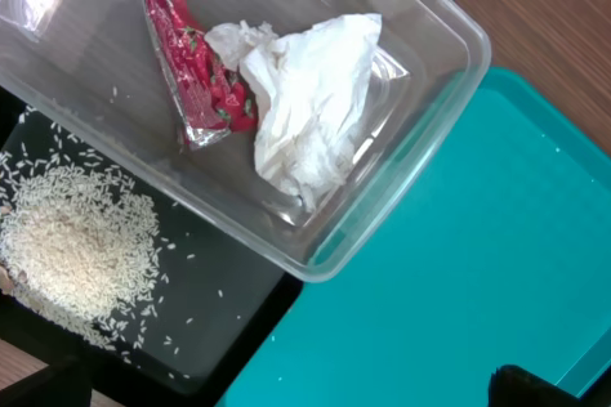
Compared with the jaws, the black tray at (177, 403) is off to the left.
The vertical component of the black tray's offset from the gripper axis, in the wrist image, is 9.4 inches down.
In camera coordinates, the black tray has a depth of 15.1 inches.
